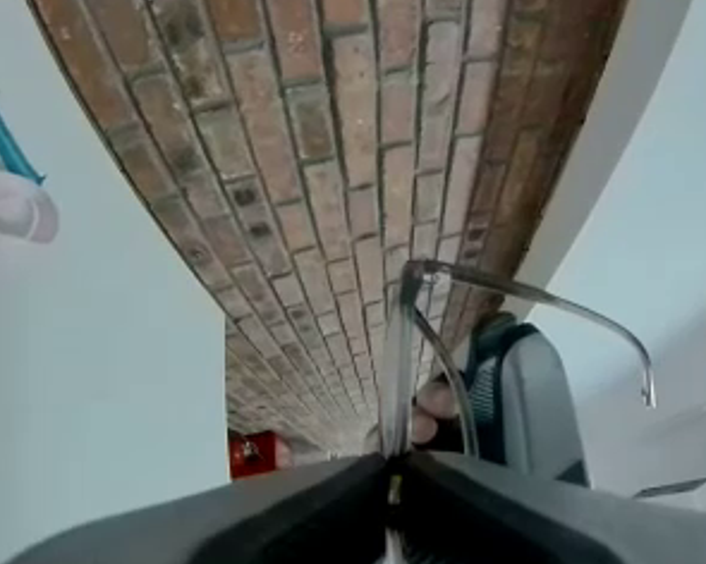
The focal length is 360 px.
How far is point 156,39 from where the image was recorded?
334 millimetres

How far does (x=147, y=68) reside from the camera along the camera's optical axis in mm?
356

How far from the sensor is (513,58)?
423 mm

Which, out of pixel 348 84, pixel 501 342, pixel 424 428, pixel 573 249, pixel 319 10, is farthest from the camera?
pixel 573 249

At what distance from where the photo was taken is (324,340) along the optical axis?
101.7 cm

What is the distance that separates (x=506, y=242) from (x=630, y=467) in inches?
69.66

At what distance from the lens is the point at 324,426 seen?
182.4 centimetres

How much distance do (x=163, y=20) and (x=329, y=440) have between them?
2.249 meters

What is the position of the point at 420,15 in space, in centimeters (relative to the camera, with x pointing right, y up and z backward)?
(7.2, 31.6, -36.5)

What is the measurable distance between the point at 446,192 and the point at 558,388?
54.3 centimetres

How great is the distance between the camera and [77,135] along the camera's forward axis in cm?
35.9

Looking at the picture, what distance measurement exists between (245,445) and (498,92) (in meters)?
1.817

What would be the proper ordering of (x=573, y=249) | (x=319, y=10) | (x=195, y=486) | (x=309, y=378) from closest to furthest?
(x=319, y=10) < (x=195, y=486) < (x=573, y=249) < (x=309, y=378)

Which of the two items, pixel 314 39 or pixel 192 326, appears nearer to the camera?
pixel 314 39

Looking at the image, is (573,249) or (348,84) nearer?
(348,84)

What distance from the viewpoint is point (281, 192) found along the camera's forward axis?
553 mm

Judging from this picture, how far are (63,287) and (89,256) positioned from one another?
0.059m

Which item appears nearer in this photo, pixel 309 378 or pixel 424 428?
pixel 424 428

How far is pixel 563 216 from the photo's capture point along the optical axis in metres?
0.582

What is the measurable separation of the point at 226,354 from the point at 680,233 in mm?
1136

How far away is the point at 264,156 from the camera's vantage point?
0.492 m

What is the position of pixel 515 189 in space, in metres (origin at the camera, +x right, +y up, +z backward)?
(0.315, 0.183, -0.649)

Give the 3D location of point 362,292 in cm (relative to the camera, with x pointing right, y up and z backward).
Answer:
(2.2, -2.5, -84.7)
